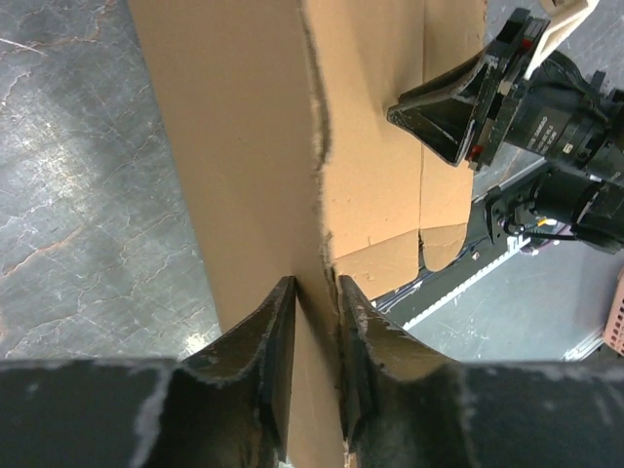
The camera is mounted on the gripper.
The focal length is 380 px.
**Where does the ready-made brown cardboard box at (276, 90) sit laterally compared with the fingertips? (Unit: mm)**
Probably 10 mm to the left.

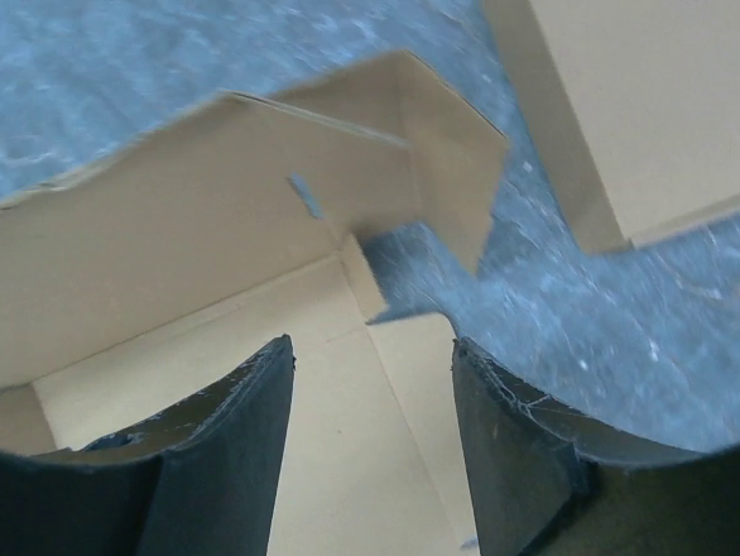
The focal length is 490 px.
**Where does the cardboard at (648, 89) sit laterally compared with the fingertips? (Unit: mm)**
Probably 169 mm to the right.

